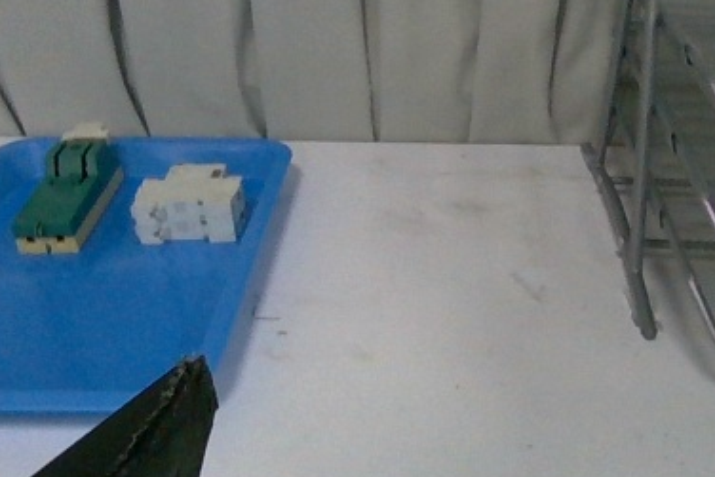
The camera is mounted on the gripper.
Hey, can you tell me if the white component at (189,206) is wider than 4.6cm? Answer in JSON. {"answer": true}
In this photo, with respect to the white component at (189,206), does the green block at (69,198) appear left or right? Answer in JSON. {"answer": "left"}
